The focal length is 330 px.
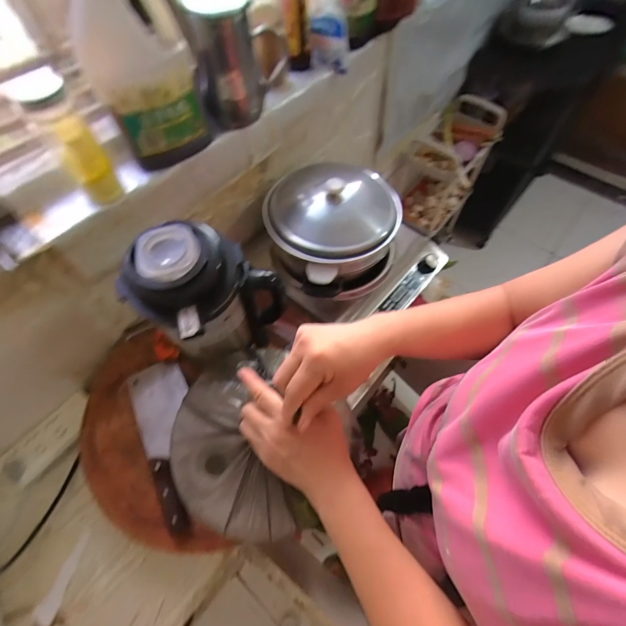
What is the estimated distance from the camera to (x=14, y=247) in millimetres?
463

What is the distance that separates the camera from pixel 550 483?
207 millimetres

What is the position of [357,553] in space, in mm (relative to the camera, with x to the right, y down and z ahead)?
(41, 222, 304)

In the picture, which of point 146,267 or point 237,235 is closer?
point 146,267

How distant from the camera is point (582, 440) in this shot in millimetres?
223

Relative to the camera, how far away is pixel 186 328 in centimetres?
38.9

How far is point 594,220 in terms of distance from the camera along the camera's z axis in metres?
1.660

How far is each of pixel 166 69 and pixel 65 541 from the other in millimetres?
768

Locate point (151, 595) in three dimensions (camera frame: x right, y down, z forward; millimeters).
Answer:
(-259, 453, 528)

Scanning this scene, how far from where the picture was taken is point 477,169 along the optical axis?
1232 mm

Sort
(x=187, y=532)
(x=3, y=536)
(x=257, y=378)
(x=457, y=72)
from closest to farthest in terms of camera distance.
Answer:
(x=257, y=378) → (x=187, y=532) → (x=3, y=536) → (x=457, y=72)

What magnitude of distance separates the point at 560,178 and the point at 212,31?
172.4 cm

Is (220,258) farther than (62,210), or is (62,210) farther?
(62,210)

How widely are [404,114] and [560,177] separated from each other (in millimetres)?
945

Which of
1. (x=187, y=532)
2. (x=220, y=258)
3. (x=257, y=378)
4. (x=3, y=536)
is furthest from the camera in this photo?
(x=3, y=536)

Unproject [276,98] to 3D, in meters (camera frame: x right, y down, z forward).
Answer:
(-0.070, -0.413, 0.635)

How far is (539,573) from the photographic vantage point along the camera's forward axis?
19.8 cm

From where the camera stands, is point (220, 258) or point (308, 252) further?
point (308, 252)

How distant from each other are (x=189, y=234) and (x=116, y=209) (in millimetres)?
182

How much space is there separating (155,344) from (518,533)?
0.625m

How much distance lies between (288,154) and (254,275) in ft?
1.444

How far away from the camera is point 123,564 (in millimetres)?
550

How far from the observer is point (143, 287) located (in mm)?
381
